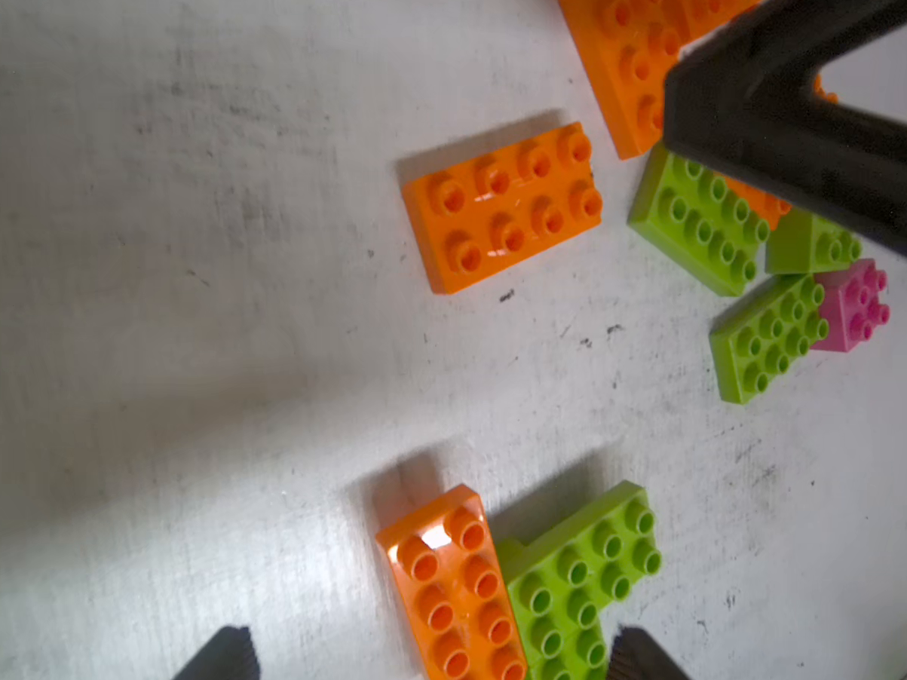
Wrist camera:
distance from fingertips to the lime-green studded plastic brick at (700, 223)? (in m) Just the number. 0.164
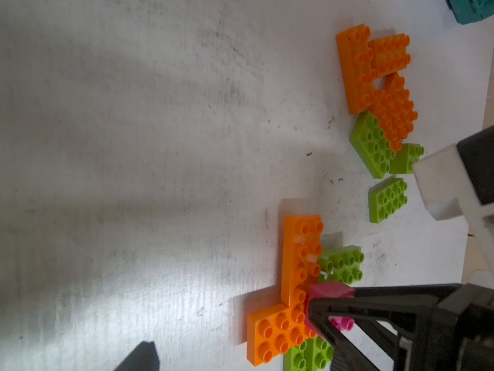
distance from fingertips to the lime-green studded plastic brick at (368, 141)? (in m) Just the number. 0.206
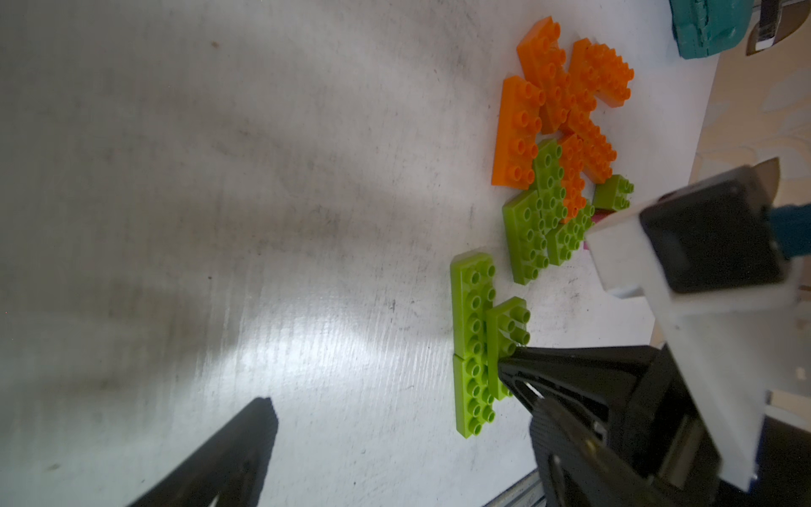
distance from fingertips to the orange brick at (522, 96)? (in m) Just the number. 0.182
